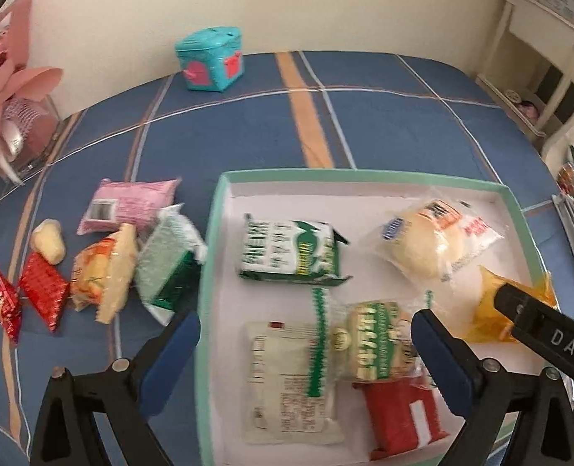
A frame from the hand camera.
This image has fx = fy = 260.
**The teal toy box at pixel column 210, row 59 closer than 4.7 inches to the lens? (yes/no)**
No

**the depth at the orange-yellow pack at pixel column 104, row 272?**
5.3 inches

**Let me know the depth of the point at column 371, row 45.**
15.1 inches

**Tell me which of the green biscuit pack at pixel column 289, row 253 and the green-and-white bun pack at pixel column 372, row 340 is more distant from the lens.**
The green biscuit pack

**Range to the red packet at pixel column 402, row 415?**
4.6 inches

